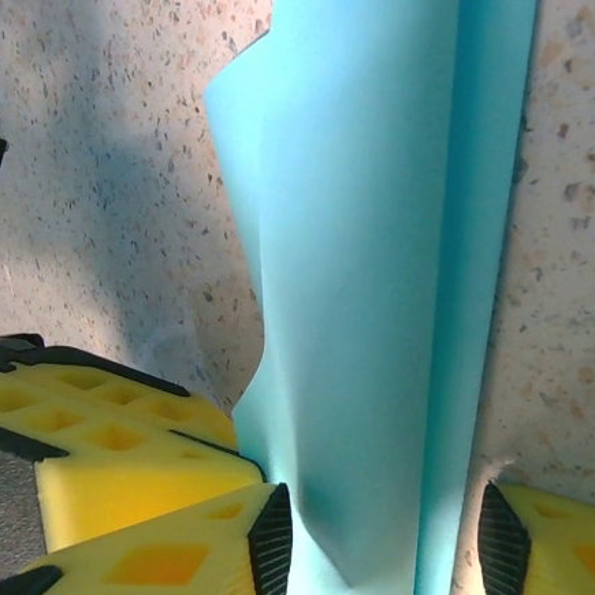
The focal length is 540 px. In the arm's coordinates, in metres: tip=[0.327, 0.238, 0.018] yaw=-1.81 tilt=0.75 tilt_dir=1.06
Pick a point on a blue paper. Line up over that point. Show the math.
Blue paper: pixel (364, 129)
Going straight down, the gripper lands at: (388, 509)
Offset right in the image ≈ -0.003 m
Offset up in the image ≈ 0.063 m
Image right, in the arm's axes = (cos(yaw), sin(yaw)) = (cos(-1.81), sin(-1.81)) = (-0.237, -0.972)
Image up, in the arm's axes = (-sin(yaw), cos(yaw)) = (0.972, -0.237)
Move = offset right × image right + offset up × image up = -0.003 × (-0.237, -0.972) + 0.063 × (0.972, -0.237) = (0.062, -0.012) m
New position = tip + move = (0.327, 0.238) + (0.062, -0.012) = (0.389, 0.226) m
Distance to move = √(0.062² + (-0.012)²) = 0.063 m
Lined up before the move (within 0.02 m)? 0.063 ≥ 0.02, so no
